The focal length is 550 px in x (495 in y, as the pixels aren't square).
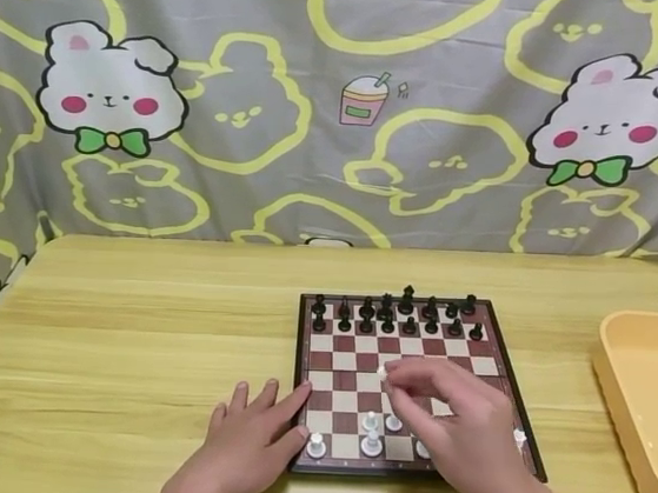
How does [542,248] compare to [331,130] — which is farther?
[542,248]

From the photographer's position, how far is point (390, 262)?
798 millimetres

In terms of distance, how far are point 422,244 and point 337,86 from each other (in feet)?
0.976

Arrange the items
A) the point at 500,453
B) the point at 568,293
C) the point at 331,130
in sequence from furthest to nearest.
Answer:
the point at 568,293 > the point at 331,130 > the point at 500,453

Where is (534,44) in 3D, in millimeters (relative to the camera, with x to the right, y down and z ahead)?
(226, -247, 593)

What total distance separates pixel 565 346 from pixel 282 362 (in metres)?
0.336

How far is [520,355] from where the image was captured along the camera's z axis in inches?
26.02

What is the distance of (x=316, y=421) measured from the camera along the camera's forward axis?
566 millimetres

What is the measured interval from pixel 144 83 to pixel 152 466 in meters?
0.454

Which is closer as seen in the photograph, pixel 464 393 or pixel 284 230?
pixel 464 393

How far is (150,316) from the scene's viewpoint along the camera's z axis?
2.277 ft

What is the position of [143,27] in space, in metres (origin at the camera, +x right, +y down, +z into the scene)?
(-0.203, -0.266, 0.569)

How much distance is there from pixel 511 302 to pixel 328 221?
268mm

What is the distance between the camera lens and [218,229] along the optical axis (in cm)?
78.5

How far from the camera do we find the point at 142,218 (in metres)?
0.777

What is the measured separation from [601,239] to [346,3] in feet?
1.661

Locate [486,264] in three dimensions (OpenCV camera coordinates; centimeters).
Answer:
(22.5, 2.7, 79.9)

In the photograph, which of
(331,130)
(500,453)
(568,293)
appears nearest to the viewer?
(500,453)

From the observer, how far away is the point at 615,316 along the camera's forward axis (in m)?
0.608

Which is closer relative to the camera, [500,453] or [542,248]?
[500,453]

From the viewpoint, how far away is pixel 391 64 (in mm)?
611

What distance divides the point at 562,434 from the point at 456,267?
281mm

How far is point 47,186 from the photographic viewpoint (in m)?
0.748
